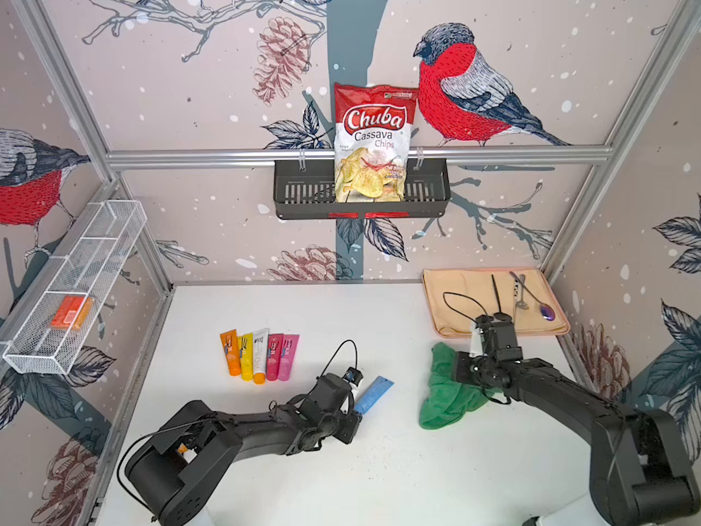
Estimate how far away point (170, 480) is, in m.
0.460
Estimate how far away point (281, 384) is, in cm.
101.6
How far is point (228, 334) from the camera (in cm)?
111.0
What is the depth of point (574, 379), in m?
1.022
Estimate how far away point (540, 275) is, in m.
1.227
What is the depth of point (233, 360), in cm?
103.4
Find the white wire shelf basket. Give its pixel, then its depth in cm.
(99, 253), 87.2 cm
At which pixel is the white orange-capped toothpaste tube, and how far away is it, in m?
(261, 337), 1.087 m
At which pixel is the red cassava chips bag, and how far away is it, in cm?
(372, 132), 86.0 cm
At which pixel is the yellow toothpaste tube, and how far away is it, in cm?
(245, 342), 108.1 cm
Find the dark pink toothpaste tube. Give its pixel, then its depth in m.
(274, 346), 1.068 m
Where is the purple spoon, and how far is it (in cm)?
(547, 313), 113.5 cm
